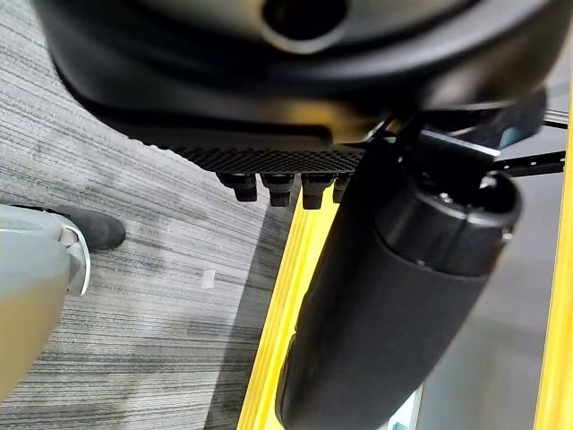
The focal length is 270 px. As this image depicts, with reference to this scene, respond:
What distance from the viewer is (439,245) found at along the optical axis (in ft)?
0.200

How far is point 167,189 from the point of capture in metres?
0.558

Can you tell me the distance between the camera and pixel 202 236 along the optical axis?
59.1 cm

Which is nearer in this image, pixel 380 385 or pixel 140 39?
pixel 140 39

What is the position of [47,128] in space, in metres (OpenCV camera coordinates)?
(-0.420, -0.161, 0.453)

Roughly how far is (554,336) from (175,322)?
0.582 m

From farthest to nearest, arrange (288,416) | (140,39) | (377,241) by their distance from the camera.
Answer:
1. (288,416)
2. (377,241)
3. (140,39)

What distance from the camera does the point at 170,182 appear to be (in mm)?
561

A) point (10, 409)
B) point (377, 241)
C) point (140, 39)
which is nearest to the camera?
point (140, 39)

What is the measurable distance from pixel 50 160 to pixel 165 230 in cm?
21.0

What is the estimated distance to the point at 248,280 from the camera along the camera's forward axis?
655 millimetres

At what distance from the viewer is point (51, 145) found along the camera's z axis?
17.91 inches

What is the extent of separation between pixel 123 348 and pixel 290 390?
1.773ft

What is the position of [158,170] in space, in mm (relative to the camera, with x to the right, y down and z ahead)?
(-281, -109, 549)

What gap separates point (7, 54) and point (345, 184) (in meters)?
0.629

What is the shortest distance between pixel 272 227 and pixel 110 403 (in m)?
0.468

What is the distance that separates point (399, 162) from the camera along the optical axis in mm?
62

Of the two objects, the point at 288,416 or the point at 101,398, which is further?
the point at 101,398

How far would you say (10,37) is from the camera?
436 mm

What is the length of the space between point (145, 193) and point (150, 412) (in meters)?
0.426

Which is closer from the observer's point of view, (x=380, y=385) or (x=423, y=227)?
(x=423, y=227)

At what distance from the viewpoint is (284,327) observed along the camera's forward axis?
485 mm

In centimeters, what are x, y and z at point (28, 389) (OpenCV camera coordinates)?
(-43.0, 26.2, 42.3)
